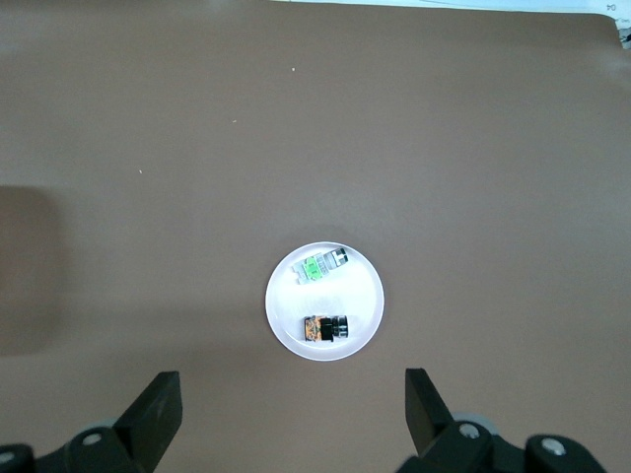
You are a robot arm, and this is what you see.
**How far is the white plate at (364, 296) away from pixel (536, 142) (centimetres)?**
Looks like 39.5 cm.

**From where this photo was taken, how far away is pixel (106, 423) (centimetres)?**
Around 57.9 cm.

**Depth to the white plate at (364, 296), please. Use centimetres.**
61.3 cm from the camera.

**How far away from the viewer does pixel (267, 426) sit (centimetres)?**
The depth is 59.7 cm.

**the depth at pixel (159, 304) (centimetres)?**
It's roughly 59.3 cm from the lens.

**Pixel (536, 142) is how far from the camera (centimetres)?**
That's 64.5 cm.

